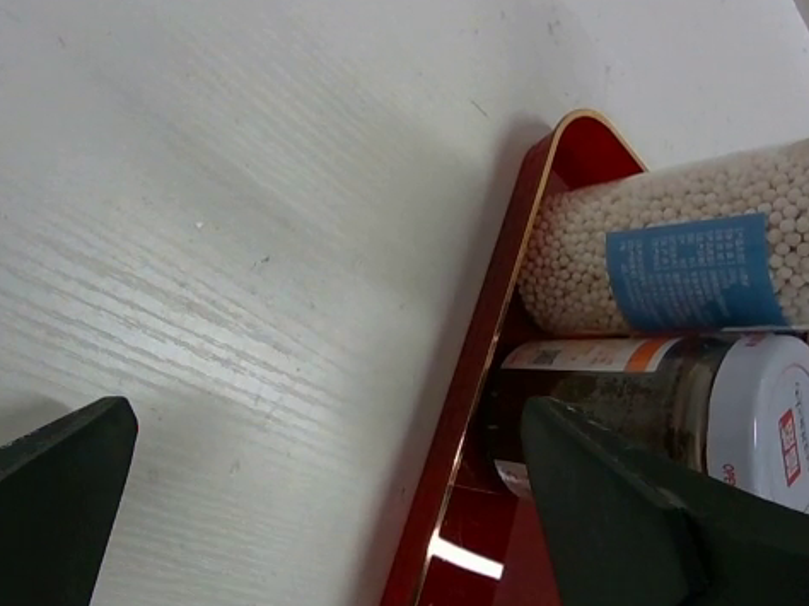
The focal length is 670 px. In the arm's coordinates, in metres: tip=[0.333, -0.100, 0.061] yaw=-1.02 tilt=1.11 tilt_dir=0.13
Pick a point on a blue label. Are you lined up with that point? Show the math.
Blue label: at (697, 273)
Where the gripper would land if lowered vertically: (218, 408)
Error right in the image ≈ 0.119 m
Error up in the image ≈ 0.041 m
Image right, in the arm's axes = (cos(yaw), sin(yaw)) = (cos(-1.02), sin(-1.02)) = (0.523, -0.852)
Image up, in the arm's axes = (-sin(yaw), cos(yaw)) = (0.852, 0.523)
Move = error right * image right + error up * image up = 0.119 * (0.523, -0.852) + 0.041 * (0.852, 0.523) = (0.097, -0.080) m
New position = tip + move = (0.333, -0.100) + (0.097, -0.080) = (0.430, -0.180) m
Distance to move = sqrt(0.097^2 + (-0.080)^2) = 0.126 m
Lined up (within 0.02 m)? 0.126 >= 0.02, so no
